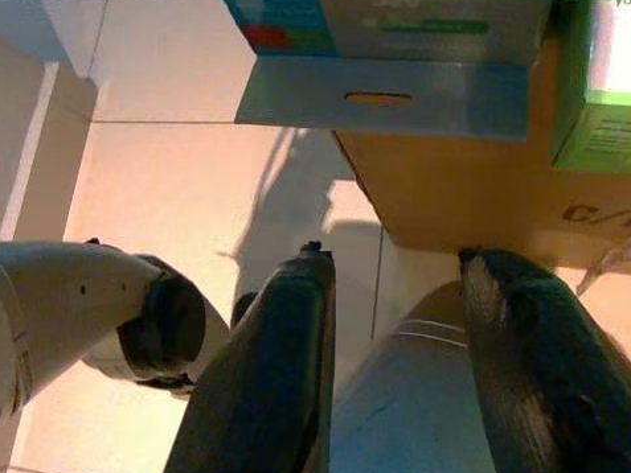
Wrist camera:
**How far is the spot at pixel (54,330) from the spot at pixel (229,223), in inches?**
~19.3 in.

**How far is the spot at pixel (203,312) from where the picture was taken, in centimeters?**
~44.3 cm.

